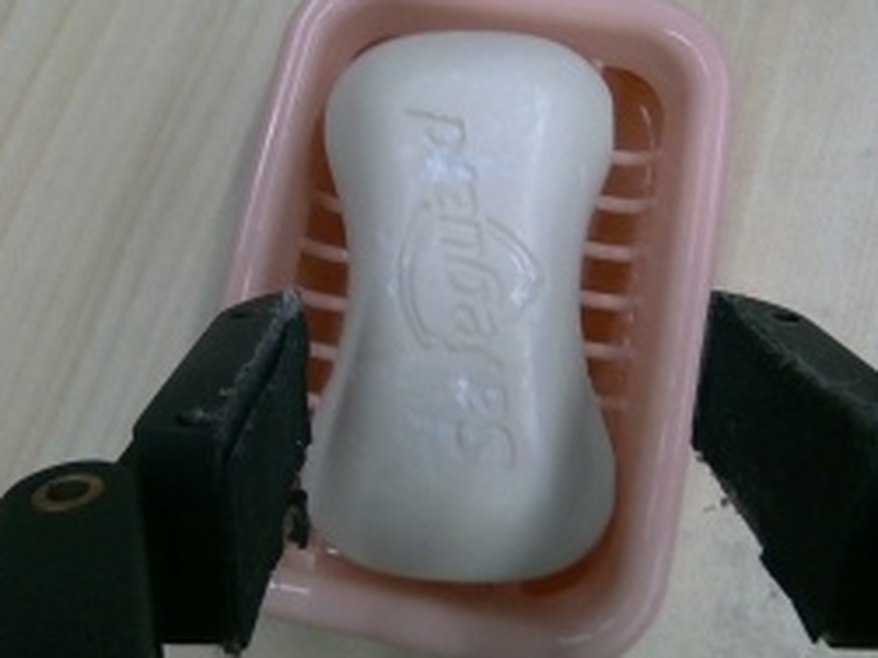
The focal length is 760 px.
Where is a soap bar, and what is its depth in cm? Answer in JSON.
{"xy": [466, 302], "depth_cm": 11.7}
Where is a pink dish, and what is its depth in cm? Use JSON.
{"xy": [690, 145], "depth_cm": 13.7}
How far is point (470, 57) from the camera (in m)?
0.13
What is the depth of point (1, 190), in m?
0.18
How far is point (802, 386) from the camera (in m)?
0.08
